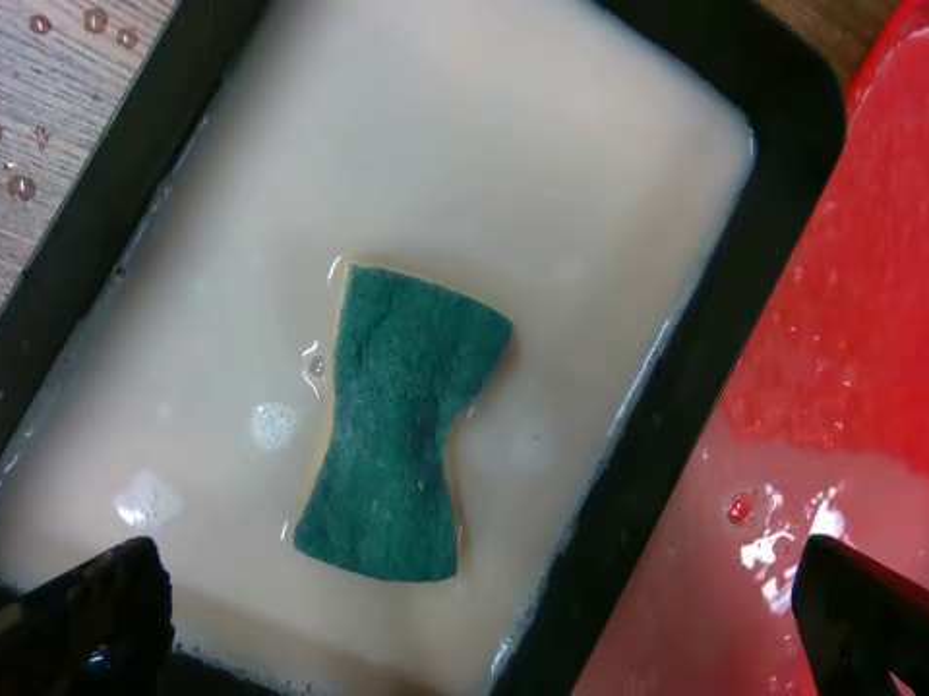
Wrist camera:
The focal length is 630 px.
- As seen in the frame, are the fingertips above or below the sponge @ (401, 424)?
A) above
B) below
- B
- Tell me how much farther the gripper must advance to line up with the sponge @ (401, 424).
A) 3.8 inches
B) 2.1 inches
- A
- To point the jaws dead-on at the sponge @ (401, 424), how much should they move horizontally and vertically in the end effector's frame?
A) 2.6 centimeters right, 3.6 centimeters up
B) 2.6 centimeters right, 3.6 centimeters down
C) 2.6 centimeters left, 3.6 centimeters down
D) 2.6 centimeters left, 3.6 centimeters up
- C
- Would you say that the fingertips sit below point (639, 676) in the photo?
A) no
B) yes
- A
